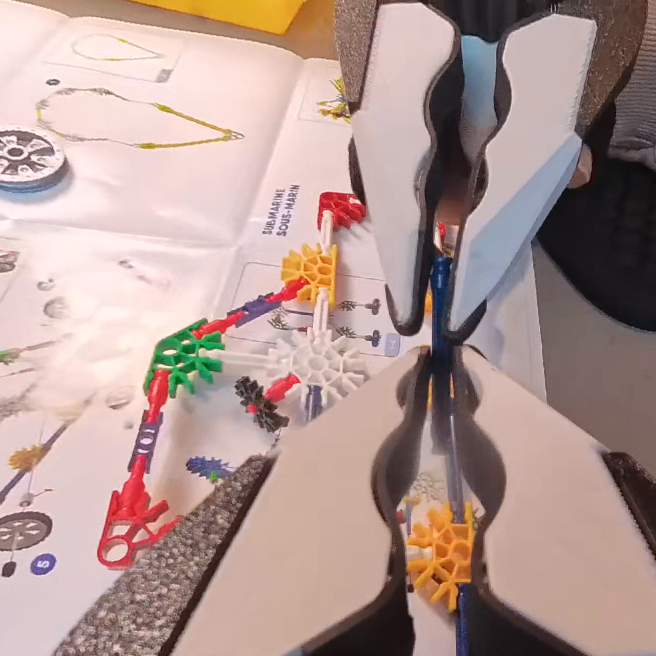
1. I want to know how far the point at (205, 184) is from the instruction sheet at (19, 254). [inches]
3.5in.
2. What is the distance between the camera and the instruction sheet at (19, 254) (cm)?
27.7cm.
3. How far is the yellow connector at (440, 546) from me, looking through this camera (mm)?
172mm.
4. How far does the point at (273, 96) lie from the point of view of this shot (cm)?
36.5cm.
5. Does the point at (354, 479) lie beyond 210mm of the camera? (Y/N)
N.
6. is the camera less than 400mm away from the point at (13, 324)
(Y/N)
Y.
